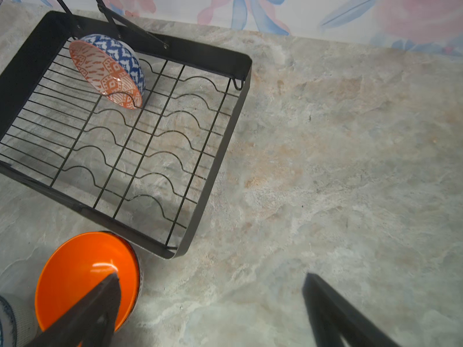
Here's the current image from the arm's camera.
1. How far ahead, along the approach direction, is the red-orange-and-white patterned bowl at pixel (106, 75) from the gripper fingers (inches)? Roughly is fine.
around 13 inches
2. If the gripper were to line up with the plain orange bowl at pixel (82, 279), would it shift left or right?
left
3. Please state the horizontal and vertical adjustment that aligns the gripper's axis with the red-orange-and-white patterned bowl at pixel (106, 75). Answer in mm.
185 millimeters to the left, then 78 millimeters up
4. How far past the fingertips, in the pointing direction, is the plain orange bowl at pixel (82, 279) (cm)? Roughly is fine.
around 11 centimeters
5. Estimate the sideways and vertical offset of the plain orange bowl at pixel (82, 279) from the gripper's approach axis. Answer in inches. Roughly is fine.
7 inches to the left, then 6 inches down
